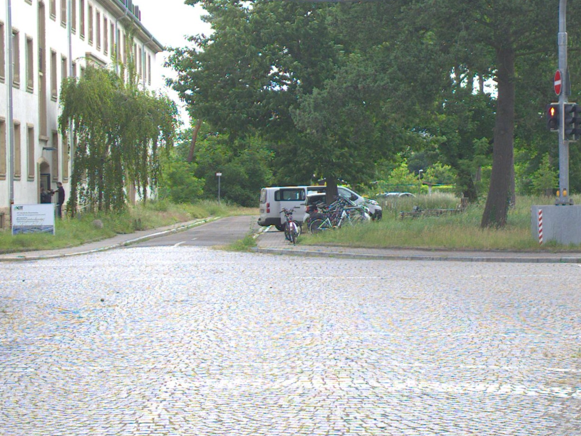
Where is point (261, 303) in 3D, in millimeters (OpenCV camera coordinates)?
(-392, 1148, 21423)

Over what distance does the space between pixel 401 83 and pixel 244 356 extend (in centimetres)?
2615

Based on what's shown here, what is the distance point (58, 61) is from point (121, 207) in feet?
22.2

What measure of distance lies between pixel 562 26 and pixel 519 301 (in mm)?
19771

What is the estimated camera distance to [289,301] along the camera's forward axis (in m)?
21.7

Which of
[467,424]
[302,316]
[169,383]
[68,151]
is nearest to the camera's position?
[467,424]

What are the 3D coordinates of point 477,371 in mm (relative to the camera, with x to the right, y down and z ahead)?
(1615, 1315, 13624)

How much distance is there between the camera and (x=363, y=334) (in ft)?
55.6

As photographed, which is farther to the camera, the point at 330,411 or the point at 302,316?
the point at 302,316

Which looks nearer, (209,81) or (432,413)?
(432,413)

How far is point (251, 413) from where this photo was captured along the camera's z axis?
1090cm

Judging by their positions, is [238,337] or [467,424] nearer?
[467,424]

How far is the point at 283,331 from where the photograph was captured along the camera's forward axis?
17216 millimetres

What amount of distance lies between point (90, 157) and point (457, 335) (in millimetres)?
52110

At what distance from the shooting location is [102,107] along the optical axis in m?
66.9

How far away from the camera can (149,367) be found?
46.1 ft

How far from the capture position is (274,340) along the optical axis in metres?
16.1

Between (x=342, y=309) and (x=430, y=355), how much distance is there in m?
5.81

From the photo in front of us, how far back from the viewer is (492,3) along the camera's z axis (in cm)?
4192

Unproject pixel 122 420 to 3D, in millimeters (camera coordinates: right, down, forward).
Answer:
(-1147, 1373, 10829)

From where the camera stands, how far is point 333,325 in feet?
58.5

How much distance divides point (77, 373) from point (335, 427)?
13.2 feet

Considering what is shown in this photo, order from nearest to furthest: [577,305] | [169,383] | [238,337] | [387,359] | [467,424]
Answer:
[467,424], [169,383], [387,359], [238,337], [577,305]
